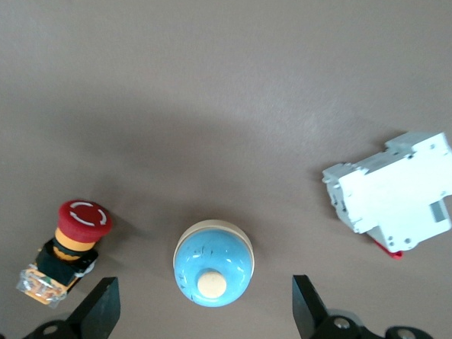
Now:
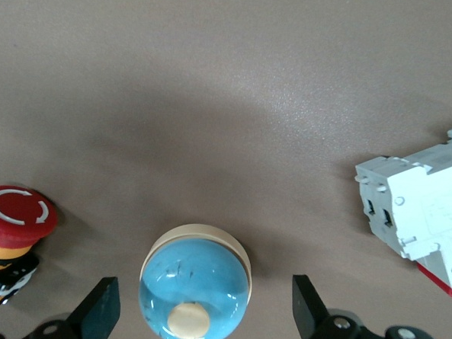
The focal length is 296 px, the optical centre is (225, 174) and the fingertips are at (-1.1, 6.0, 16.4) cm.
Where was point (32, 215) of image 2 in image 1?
[96, 219]
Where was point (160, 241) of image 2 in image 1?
[187, 233]
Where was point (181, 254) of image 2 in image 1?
[203, 240]
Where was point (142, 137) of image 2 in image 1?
[168, 158]
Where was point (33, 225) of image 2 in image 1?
[98, 226]
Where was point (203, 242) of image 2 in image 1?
[217, 231]
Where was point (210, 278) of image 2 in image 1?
[224, 256]
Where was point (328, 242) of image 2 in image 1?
[307, 228]
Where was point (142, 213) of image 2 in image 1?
[172, 214]
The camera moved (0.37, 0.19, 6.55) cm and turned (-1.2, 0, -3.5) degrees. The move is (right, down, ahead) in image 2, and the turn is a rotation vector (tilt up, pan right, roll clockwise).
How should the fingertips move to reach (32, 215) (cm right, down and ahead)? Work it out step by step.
Match in image 1: (96, 219)
Lens distortion: small
With the camera's turn undone = (96, 219) rotated by (1.2, 0, 3.5) degrees = (94, 205)
Disparity in x = 94 - 32 = 62 px
Pixels from centre = 94 - 225 = -131 px
Depth = (focal length × move right - pixels from centre × move ahead) / disparity = (296 × 0.37 - (-131) × 6.55) / 62 = (109.52 - (-858.05)) / 62 = 967.57 / 62 = 15.6 cm
Right of the camera = (x - centre x) × depth / focal length = (32 - 225) × 15.6 / 296 = -10.2 cm
Down from the camera = (y - centre y) × depth / focal length = (215 - 174) × 15.6 / 296 = 2.2 cm
Offset = (right, down, depth) - fingertips = (-10.2, 2.2, 15.6) - (-1.1, 6.0, 16.4) = (-9.1, -3.8, -0.8) cm
Between the fingers? no
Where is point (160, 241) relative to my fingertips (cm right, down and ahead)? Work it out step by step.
Match in image 1: (187, 233)
Lens distortion: small
With the camera's turn undone = (187, 233) rotated by (1.2, 0, 3.5) degrees = (184, 224)
Disparity in x = 184 - 160 = 24 px
Pixels from centre = 184 - 225 = -41 px
Depth = (focal length × move right - pixels from centre × move ahead) / disparity = (296 × 0.37 - (-41) × 6.55) / 24 = (109.52 - (-268.55)) / 24 = 378.07 / 24 = 15.8 cm
Right of the camera = (x - centre x) × depth / focal length = (160 - 225) × 15.8 / 296 = -3.5 cm
Down from the camera = (y - centre y) × depth / focal length = (241 - 174) × 15.8 / 296 = 3.6 cm
Offset = (right, down, depth) - fingertips = (-3.5, 3.6, 15.8) - (-1.1, 6.0, 16.4) = (-2.4, -2.4, -0.6) cm
Between the fingers? no
